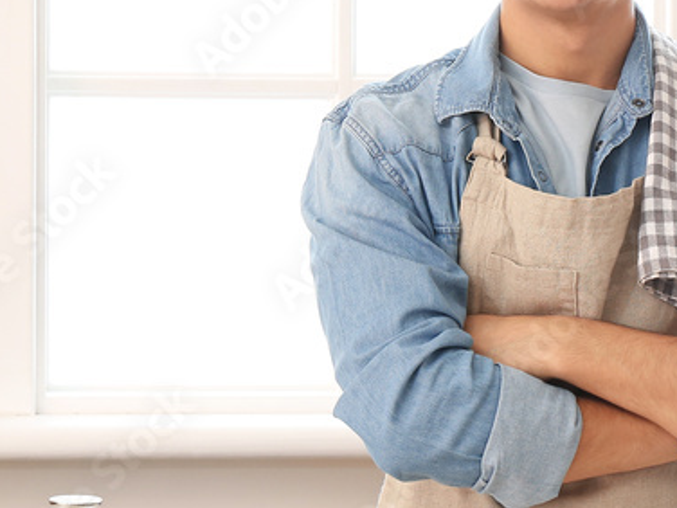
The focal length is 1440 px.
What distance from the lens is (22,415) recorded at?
6.79 ft

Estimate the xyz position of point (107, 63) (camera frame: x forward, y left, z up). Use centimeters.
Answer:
(216, 35, 29)

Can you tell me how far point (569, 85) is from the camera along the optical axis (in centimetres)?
143

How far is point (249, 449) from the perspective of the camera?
2.07 m

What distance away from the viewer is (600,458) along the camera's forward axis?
4.31 ft

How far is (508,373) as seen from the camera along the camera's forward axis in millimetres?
1280

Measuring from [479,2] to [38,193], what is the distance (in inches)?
29.0

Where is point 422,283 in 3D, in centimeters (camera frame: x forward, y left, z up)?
(130, -7, -3)

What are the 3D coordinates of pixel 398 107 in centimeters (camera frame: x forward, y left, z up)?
(139, -6, 14)

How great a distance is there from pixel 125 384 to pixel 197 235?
9.9 inches

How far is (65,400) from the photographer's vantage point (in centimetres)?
212

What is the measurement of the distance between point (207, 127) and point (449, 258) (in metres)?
0.93

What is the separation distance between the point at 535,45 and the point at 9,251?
3.10ft

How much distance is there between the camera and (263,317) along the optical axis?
7.26ft

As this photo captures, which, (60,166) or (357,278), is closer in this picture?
(357,278)

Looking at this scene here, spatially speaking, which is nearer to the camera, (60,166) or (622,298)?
(622,298)

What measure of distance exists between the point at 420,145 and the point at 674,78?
0.25m

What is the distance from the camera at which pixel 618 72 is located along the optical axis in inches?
57.0

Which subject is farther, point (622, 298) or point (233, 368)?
point (233, 368)

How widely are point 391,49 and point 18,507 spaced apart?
0.89 meters

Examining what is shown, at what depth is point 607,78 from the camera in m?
1.44
